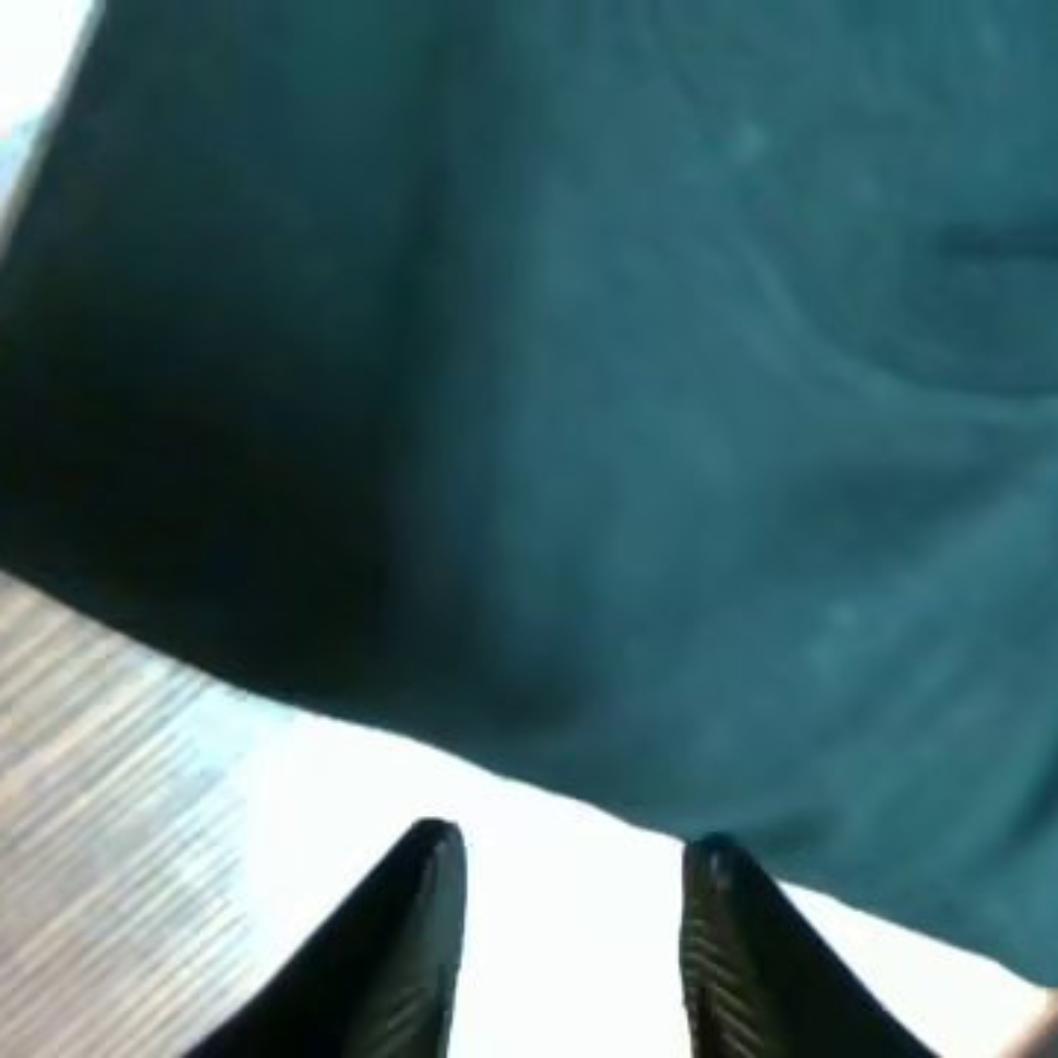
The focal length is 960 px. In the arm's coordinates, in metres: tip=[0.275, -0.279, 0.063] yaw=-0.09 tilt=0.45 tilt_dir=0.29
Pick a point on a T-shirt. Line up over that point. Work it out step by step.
T-shirt: at (665, 386)
Where the gripper would land: (400, 622)
Error right in the picture ≈ 0.048 m
Error up in the picture ≈ 0.036 m
Picture right, in the arm's axes = (cos(yaw), sin(yaw)) = (cos(-0.09), sin(-0.09)) = (0.996, -0.090)
Picture up, in the arm's axes = (-sin(yaw), cos(yaw)) = (0.090, 0.996)
Move = error right × picture right + error up × picture up = 0.048 × (0.996, -0.090) + 0.036 × (0.090, 0.996) = (0.051, 0.032) m
Goal = tip + move = (0.275, -0.279) + (0.051, 0.032) = (0.326, -0.247) m
Length of the move = √(0.051² + 0.032²) = 0.060 m
Lined up already (within 0.02 m)? 0.060 ≥ 0.02, so no
